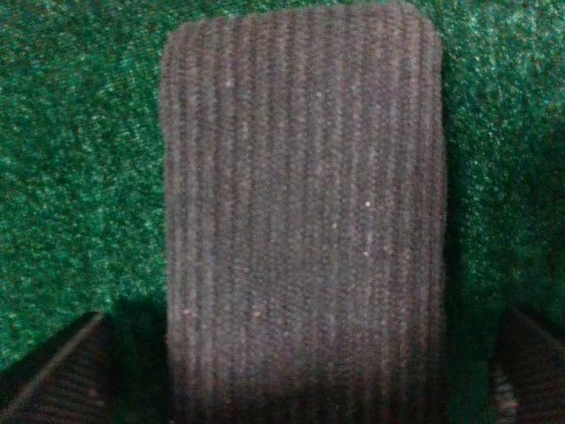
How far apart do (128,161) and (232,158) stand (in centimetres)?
3.5

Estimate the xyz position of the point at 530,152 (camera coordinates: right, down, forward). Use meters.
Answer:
(0.057, -0.013, 0.124)

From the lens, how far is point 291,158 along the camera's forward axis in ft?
0.339

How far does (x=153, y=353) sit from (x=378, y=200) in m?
0.066

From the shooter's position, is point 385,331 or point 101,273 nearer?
point 385,331

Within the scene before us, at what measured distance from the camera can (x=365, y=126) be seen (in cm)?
10.3

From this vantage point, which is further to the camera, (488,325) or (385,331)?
(488,325)

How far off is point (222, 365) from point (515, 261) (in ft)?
0.235

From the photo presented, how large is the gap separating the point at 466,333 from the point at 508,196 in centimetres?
3.3

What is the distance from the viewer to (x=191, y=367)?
10.5 centimetres

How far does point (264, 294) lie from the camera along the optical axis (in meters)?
0.104

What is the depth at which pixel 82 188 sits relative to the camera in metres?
0.127

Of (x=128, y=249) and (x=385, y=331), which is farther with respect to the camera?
(x=128, y=249)

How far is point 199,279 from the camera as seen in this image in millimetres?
105

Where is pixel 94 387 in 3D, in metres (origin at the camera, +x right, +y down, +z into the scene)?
(-0.038, 0.036, 0.110)

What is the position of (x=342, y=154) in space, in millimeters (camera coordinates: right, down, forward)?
(12, -11, 103)

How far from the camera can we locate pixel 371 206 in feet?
0.339

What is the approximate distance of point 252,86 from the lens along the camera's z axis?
10.3cm

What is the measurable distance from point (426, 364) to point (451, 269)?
0.029m

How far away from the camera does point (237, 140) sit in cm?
10.4
